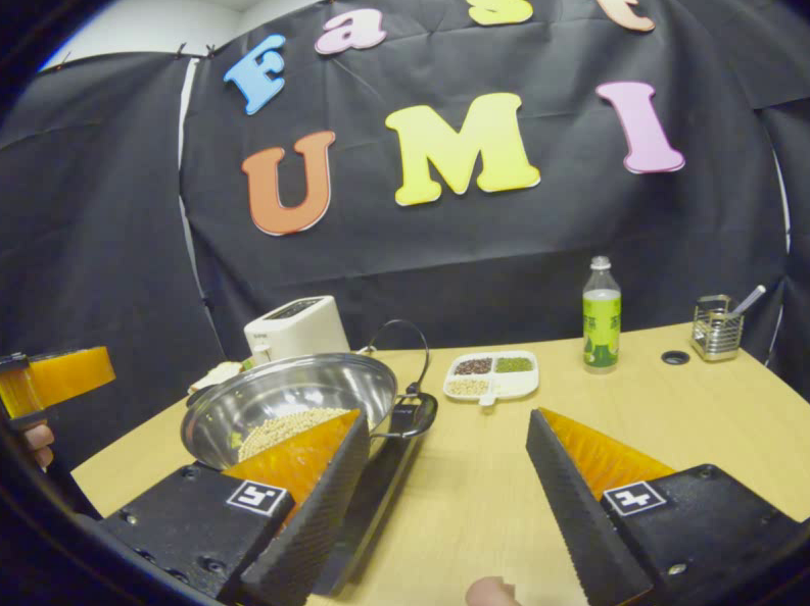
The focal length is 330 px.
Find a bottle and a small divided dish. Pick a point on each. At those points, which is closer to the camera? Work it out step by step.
Bottle: at (600, 290), depth ≈ 46.9 cm
Small divided dish: at (490, 376), depth ≈ 54.0 cm
Compare the depths: 46.9 < 54.0
Answer: bottle
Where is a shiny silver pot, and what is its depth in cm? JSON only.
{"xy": [327, 380], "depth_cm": 39.0}
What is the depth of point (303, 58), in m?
0.682
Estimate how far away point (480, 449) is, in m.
0.372
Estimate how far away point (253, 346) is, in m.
0.511
